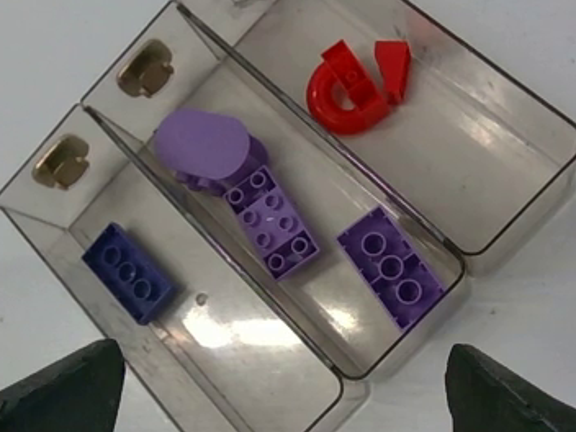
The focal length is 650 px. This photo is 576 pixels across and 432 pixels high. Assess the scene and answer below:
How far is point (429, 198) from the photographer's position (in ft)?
1.20

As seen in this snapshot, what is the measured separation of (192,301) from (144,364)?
0.193ft

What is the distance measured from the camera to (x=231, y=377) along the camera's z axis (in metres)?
0.37

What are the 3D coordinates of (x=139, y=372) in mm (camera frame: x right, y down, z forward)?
(-77, 81, 330)

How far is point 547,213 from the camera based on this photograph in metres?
0.34

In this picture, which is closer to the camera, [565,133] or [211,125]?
[565,133]

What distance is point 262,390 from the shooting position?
365mm

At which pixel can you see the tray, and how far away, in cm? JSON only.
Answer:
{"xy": [521, 135], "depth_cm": 35.4}

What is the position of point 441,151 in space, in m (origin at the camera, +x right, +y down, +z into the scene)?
(0.087, -0.036, 0.370)

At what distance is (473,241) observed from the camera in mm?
350

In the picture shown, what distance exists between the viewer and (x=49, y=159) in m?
0.39

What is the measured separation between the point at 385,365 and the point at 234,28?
0.768ft

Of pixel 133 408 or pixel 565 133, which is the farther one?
pixel 133 408

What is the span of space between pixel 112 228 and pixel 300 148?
129 mm

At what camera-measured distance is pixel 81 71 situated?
47.0 centimetres

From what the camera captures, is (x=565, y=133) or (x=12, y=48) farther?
(x=12, y=48)

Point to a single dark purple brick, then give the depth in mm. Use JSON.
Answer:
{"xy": [128, 269], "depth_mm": 403}

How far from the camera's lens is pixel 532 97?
0.30 meters

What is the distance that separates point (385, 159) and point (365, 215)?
4.7cm
